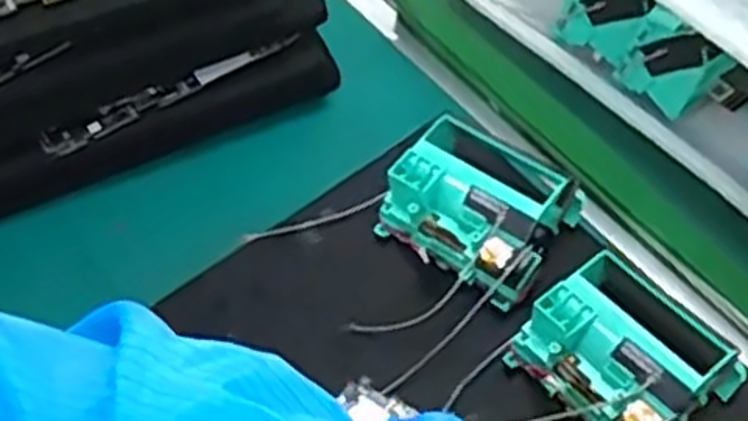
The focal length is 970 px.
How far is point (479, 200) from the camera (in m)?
0.39
